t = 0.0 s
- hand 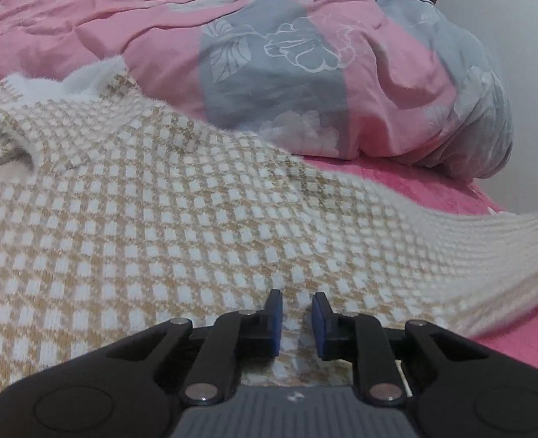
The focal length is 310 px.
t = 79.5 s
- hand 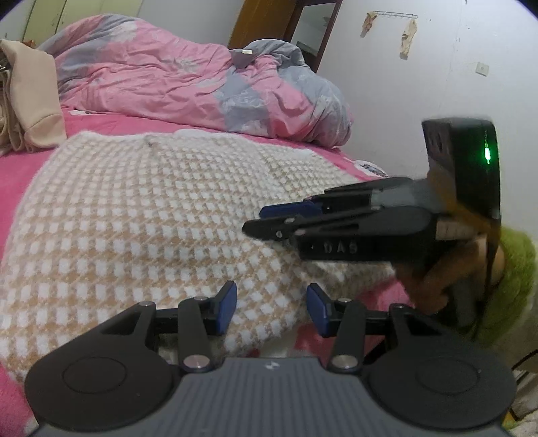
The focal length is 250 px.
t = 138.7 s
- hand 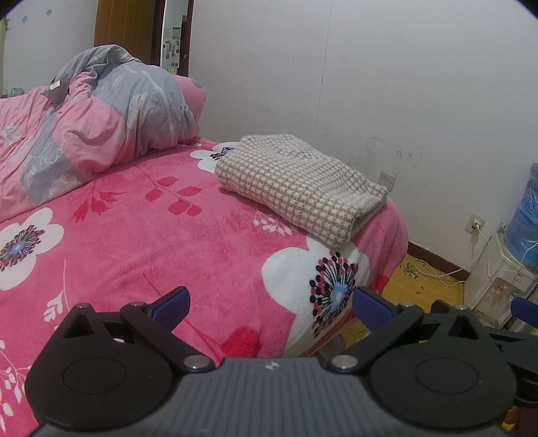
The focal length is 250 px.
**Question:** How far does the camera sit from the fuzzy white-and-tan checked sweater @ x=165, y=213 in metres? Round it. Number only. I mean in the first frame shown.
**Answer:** 0.16

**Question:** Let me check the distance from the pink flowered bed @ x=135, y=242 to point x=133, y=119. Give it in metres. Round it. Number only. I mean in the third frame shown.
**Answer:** 0.40

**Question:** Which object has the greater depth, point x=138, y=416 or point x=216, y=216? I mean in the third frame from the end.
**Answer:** point x=216, y=216

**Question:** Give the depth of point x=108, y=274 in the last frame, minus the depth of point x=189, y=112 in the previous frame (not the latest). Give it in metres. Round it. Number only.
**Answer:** -0.31

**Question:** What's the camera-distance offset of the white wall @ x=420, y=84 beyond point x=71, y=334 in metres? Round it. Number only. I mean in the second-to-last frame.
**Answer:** 1.16

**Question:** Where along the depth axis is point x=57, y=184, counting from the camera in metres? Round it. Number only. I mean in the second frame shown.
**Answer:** 0.14

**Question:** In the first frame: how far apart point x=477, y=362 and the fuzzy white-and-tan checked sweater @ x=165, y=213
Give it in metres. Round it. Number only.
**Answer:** 0.15

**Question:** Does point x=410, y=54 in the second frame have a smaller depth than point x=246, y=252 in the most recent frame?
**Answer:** no

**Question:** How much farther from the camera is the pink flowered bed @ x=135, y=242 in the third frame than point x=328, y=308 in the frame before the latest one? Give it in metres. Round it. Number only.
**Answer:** 0.25

